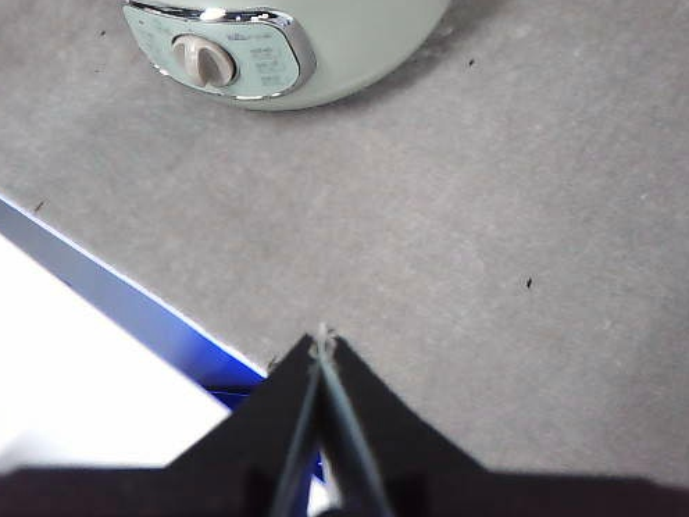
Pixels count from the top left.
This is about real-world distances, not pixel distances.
| distance from pixel x=272, y=288 to pixel x=260, y=7 | 16.9 centimeters |
| distance from pixel x=193, y=82 to pixel x=663, y=300 | 29.7 centimeters |
| pixel x=260, y=7 camera distance | 32.9 centimeters |
| greater camera distance (pixel x=210, y=331, pixel x=661, y=452) | Pixel x=210, y=331 |
| measured distance pixel x=638, y=63 to pixel x=661, y=452 | 24.2 centimeters |
